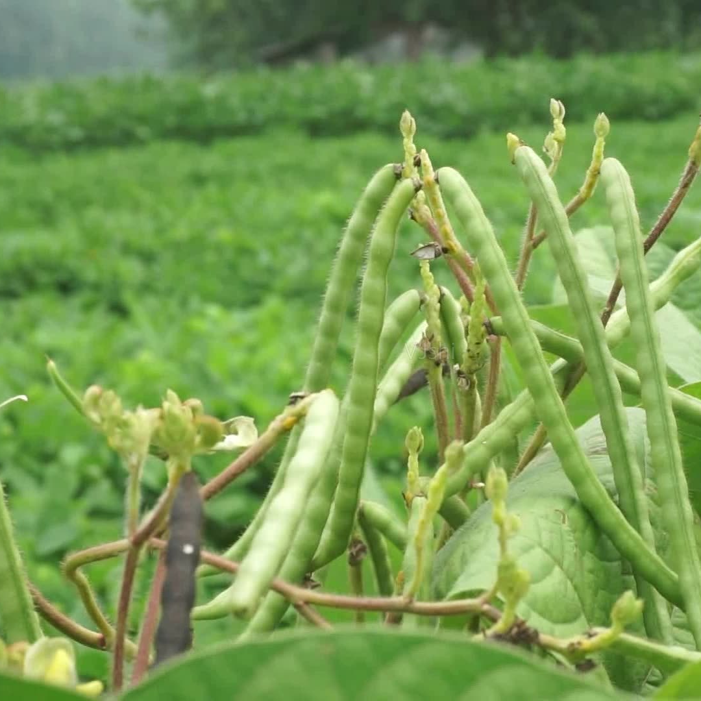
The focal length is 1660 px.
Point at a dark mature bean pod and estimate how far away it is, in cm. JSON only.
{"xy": [180, 570], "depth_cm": 26.9}
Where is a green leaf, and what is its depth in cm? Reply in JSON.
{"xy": [365, 671], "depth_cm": 24.2}
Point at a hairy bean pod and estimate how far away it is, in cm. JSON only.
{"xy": [598, 370], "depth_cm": 32.9}
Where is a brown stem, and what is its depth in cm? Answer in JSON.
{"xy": [359, 600], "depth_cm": 28.8}
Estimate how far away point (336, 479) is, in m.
0.328
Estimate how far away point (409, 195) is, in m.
0.327
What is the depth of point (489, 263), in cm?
33.1
